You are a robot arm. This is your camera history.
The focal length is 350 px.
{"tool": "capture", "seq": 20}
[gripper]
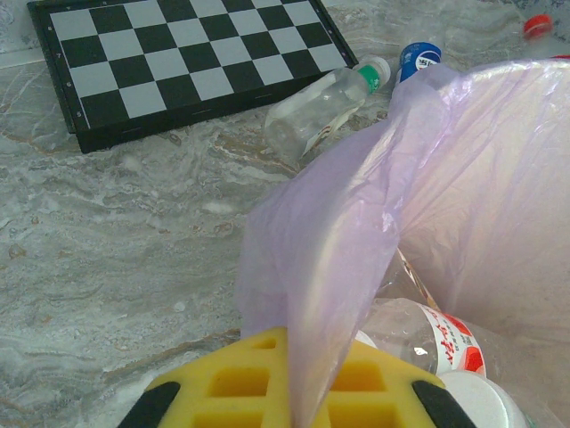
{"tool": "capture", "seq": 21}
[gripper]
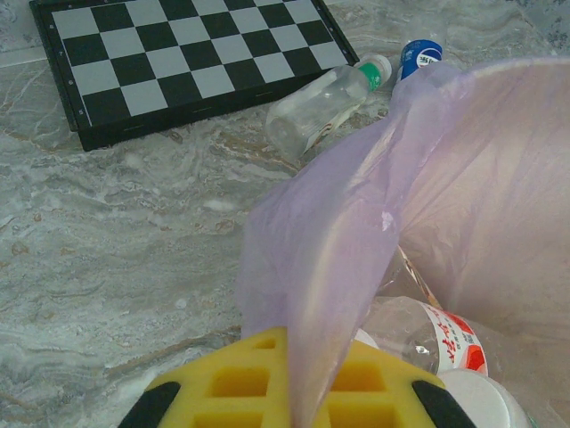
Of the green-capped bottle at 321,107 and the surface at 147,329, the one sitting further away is the green-capped bottle at 321,107.
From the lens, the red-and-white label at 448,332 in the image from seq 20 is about 0.209 m away.
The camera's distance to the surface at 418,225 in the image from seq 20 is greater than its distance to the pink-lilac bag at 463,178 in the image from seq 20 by 0.037 m.
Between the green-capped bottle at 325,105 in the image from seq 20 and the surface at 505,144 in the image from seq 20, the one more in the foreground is the surface at 505,144 in the image from seq 20.
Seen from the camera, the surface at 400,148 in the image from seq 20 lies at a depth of 0.087 m.
